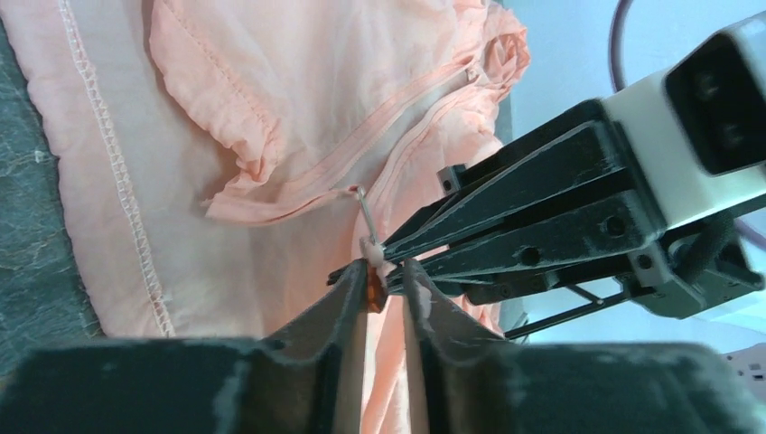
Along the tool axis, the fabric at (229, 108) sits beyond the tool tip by 5.1 centimetres.
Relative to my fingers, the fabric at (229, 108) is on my left.
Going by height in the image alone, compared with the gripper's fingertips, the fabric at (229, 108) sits higher.
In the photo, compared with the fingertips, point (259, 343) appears lower.
